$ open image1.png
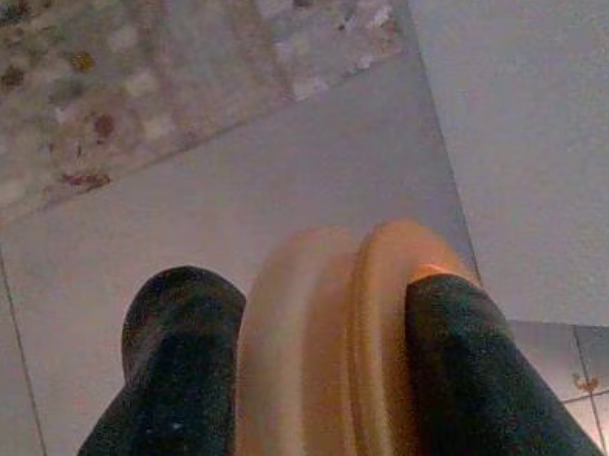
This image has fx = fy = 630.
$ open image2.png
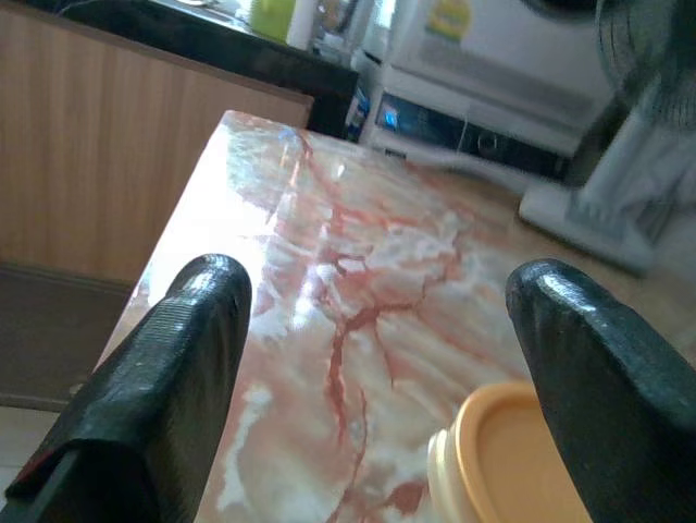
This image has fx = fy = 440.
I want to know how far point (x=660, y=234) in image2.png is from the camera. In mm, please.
958 millimeters.
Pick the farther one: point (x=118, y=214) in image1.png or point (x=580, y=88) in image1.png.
Point (x=118, y=214) in image1.png.
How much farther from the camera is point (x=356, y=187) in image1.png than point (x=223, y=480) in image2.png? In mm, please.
467 millimeters.
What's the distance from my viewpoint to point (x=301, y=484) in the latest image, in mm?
201 millimeters.
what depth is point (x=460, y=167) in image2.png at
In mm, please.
994 millimeters.
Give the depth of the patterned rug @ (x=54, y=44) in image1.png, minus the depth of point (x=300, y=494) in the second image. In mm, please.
455 millimeters.
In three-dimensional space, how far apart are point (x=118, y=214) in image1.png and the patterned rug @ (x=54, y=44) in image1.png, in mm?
190 millimeters.
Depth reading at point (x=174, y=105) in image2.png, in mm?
1003 millimeters.
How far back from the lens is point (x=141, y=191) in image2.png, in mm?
1100 millimeters.
